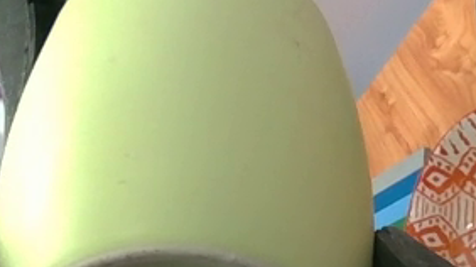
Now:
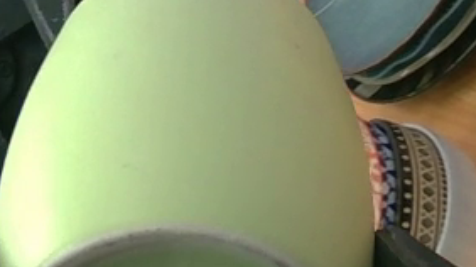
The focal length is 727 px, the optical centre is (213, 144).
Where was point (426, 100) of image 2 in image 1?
out of view
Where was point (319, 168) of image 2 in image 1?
moved
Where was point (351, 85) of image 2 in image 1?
out of view
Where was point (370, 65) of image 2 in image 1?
out of view
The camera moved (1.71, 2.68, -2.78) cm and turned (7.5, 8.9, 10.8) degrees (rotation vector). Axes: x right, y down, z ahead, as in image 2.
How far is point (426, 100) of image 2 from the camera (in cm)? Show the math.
In image 1: out of view, so can't triangulate
Estimated depth ≈ 52.6 cm
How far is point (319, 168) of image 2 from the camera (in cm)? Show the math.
In image 1: it moved, so can't triangulate
Estimated depth ≈ 12.0 cm
